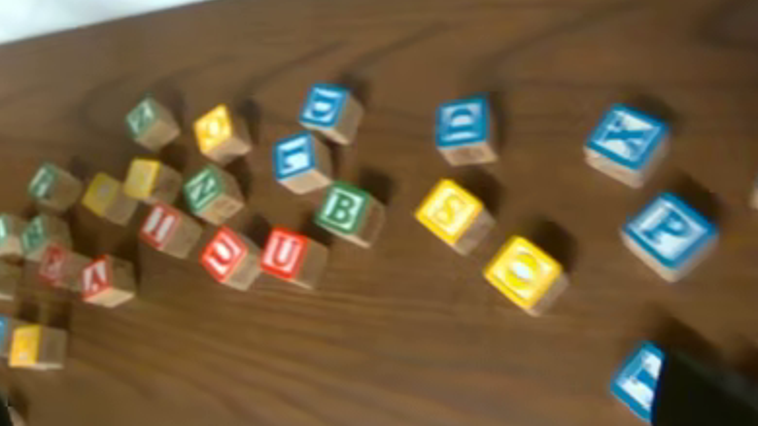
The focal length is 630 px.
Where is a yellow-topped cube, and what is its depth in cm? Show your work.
Pixel: (523, 273)
Edge pixels: (500, 253), (555, 299)
Size in pixels = sqrt((555 - 500)**2 + (299 - 253)**2) = 72 px
Actual size ~ 3.8 cm
Distance from the camera = focal length * actual size / size in pixels = 630 * 3.8 / 72 = 33.2 cm
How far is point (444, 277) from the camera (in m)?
0.390
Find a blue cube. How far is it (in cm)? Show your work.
Pixel: (665, 234)
Edge pixels: (644, 261), (695, 210)
Size in pixels = sqrt((695 - 644)**2 + (261 - 210)**2) = 72 px
Actual size ~ 3.5 cm
Distance from the camera = focal length * actual size / size in pixels = 630 * 3.5 / 72 = 30.6 cm
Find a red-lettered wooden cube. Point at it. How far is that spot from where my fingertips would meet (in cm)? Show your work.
Where the fingertips would meet: at (311, 425), depth ~ 9.5 cm
Red-lettered wooden cube: at (230, 255), depth ~ 43.8 cm
Forward = object depth - fingertip depth = 43.8 - 9.5 = 34.3 cm
Right of the fingertips ~ -5.7 cm
Down from the fingertips ~ 0.8 cm
Total distance = sqrt(forward**2 + right**2 + down**2) = sqrt(34.3**2 + (-5.7)**2 + 0.8**2) = 34.8 cm
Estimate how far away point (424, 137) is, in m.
0.427
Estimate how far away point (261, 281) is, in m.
0.455
